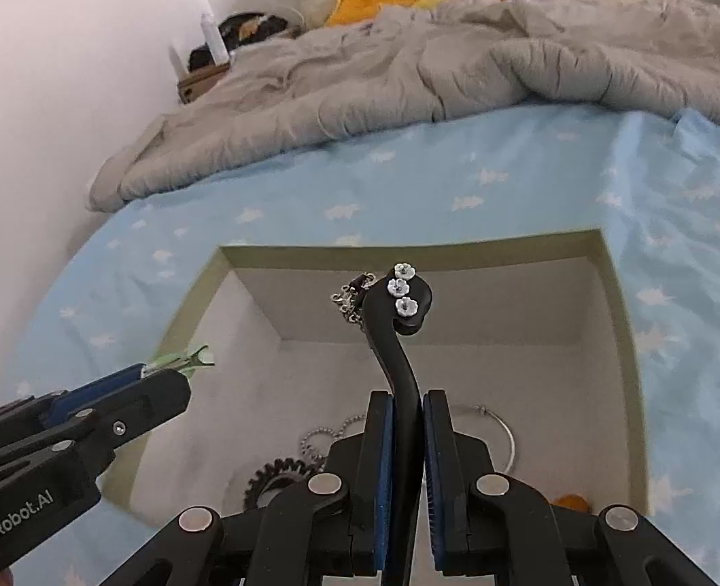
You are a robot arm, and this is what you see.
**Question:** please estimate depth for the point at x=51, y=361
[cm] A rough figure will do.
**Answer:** 43

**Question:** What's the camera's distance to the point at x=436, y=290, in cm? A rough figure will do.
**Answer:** 24

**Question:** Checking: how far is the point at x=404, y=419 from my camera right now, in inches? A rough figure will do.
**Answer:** 4

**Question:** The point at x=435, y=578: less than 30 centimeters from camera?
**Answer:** yes

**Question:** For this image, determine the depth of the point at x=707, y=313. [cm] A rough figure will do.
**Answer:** 24

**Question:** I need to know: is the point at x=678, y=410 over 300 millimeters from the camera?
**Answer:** no

